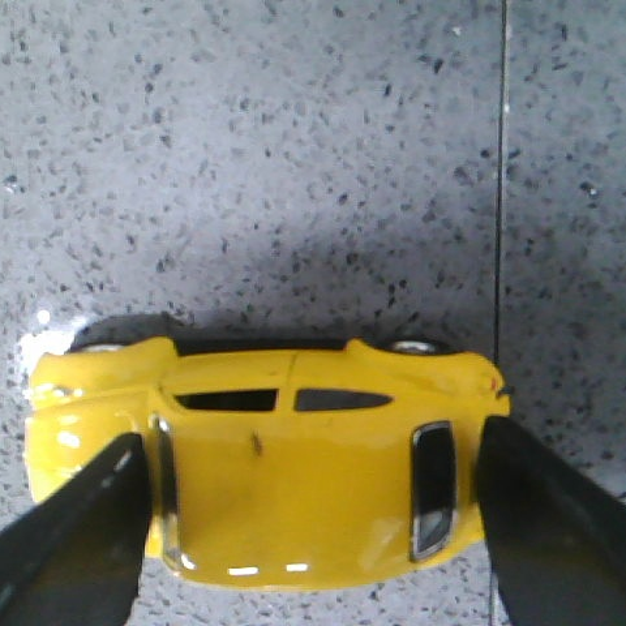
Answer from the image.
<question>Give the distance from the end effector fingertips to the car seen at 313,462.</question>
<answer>0.8cm.</answer>
